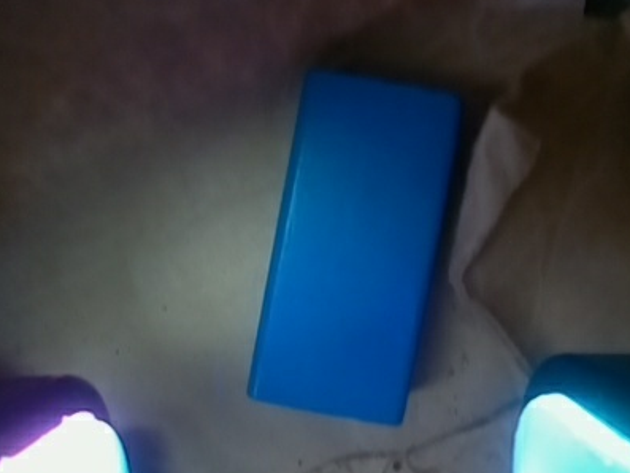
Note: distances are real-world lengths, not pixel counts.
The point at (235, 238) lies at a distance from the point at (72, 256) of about 1.4 inches.
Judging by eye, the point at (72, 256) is 4.5 inches from the camera.
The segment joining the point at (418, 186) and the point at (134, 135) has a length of 2.3 inches.
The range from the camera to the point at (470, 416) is 4.2 inches.
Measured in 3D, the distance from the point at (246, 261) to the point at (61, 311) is 1.7 inches.
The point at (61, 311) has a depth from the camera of 4.5 inches.
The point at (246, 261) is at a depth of 4.4 inches.
